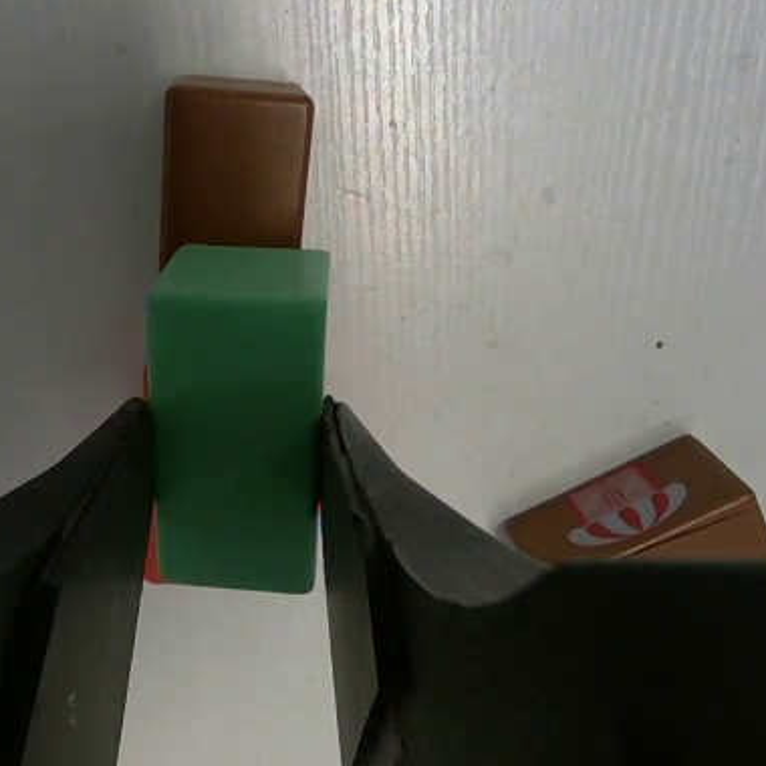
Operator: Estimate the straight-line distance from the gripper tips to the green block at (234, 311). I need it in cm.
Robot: Approx. 2.6 centimeters
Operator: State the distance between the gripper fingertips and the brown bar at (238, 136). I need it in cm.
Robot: Approx. 5.5 centimeters
